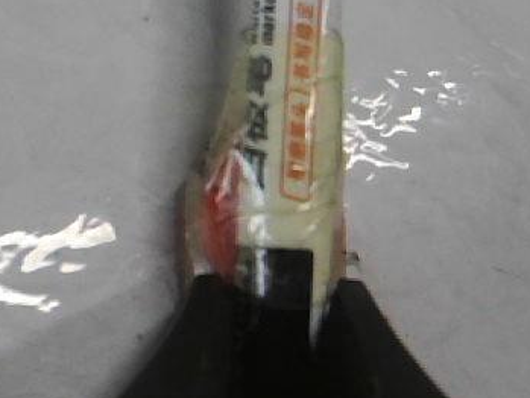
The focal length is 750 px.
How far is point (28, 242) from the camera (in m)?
0.108
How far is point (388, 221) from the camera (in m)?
0.154
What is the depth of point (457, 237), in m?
0.164
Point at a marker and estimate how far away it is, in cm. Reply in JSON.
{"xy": [266, 189], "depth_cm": 10.6}
